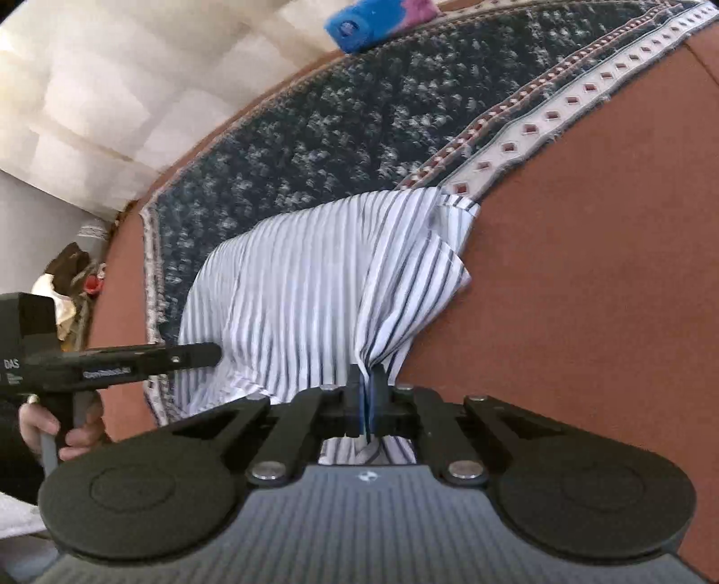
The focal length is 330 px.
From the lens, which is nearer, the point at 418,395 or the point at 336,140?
the point at 418,395

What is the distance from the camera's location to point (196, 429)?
72mm

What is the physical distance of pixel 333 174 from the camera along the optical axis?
0.862ft

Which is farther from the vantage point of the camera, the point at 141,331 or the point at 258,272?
the point at 141,331

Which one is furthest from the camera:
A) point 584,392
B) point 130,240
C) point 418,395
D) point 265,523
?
point 130,240

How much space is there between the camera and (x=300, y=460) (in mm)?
63

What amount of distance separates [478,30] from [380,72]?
116mm

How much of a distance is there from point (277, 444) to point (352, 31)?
1.316 ft

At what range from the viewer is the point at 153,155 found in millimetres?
634

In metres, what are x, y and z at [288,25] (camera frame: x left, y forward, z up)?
(0.117, 0.361, 0.417)

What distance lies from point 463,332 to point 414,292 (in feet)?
0.111

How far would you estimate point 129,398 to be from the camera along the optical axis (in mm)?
384

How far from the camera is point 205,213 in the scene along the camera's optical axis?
394 millimetres

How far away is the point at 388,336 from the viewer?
0.517 ft

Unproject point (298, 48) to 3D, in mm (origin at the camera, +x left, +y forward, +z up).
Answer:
(107, 403, 401)

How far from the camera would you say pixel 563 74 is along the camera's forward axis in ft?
0.587

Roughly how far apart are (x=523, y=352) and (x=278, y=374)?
14.0 cm

